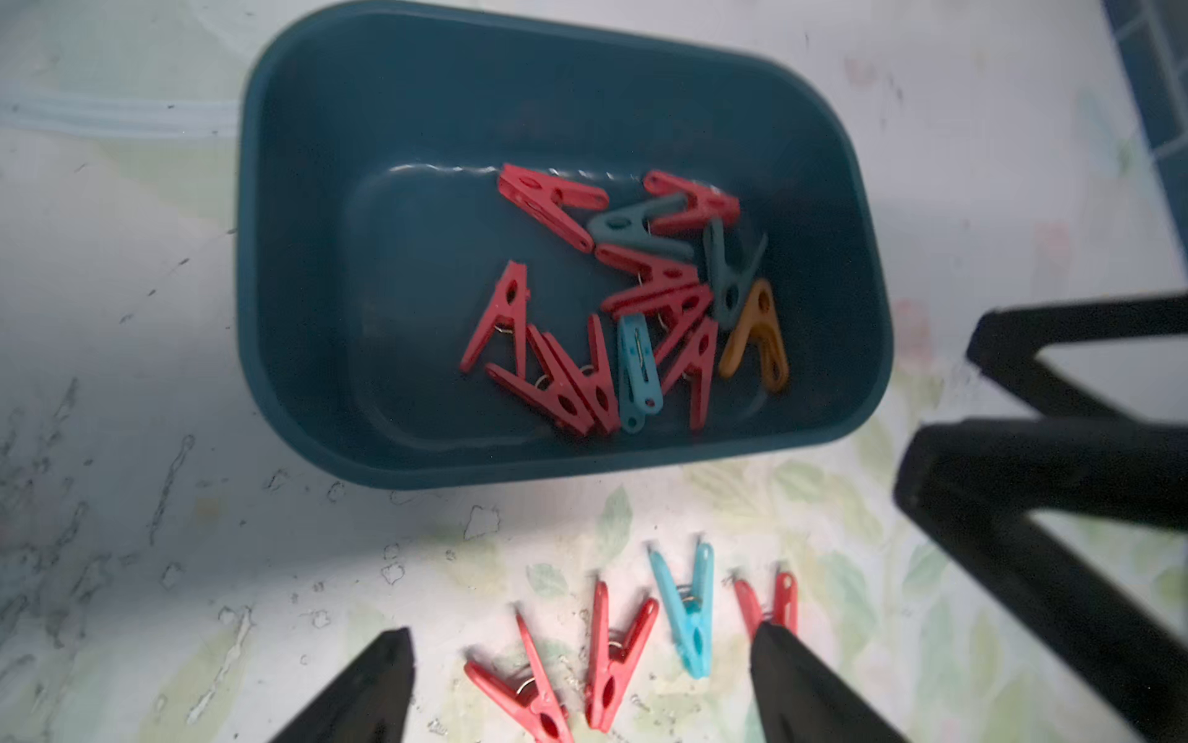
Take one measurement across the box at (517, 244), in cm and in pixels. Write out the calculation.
Physical size ≈ 24.1 cm
Opposite edges: (236, 244), (876, 244)
Apparent size = 876 - 236 = 640 px
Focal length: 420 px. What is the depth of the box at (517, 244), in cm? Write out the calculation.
Distance = focal length * physical size / apparent size = 420 * 24.1 / 640 = 15.8 cm
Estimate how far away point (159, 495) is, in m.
0.166
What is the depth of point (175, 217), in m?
0.183
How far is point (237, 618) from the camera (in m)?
0.165
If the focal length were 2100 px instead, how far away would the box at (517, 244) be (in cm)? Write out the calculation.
Distance = focal length * physical size / apparent size = 2100 * 24.1 / 640 = 79.1 cm
